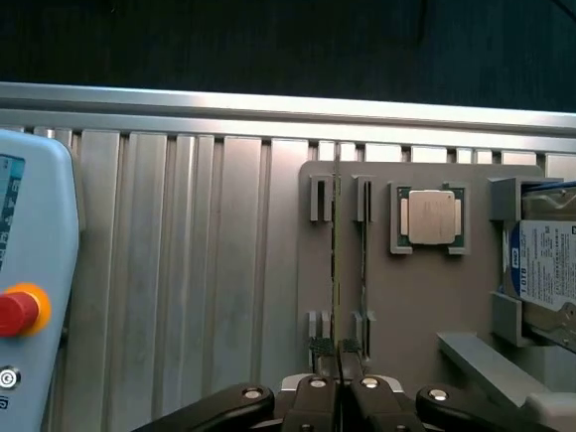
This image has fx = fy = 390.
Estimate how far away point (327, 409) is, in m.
0.091
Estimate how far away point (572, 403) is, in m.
0.189
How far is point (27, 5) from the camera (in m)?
1.154
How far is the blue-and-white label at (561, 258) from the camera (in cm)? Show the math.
Physical size ≈ 5.6 cm
Endpoints: (561, 221), (561, 309)
Apparent size = 309 - 221 = 88 px
Distance = focal length · physical size / apparent size = 390 · 5.6 / 88 = 24.8 cm
